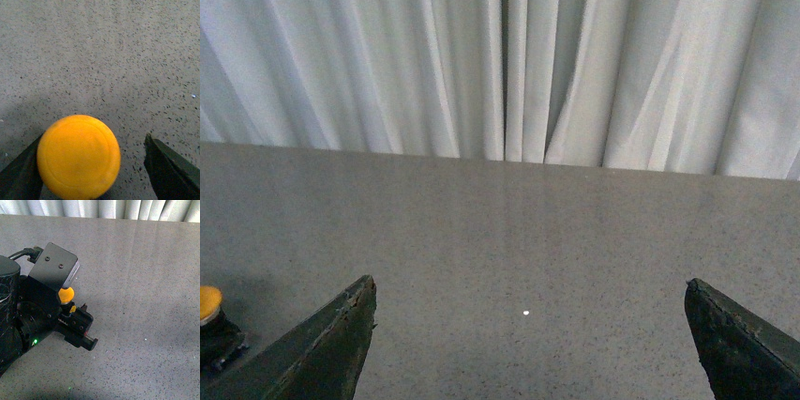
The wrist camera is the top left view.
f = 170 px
Operator: Before grasping the cap @ column 78, row 156, should you move the gripper right?
Robot: No.
